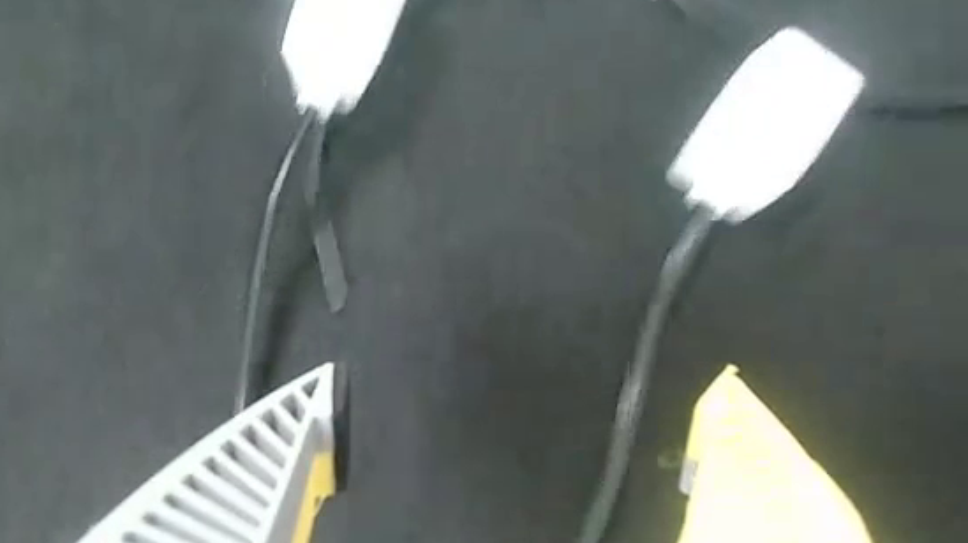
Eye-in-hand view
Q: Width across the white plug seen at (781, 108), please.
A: 1.3 inches
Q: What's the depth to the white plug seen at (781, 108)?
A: 9.6 inches
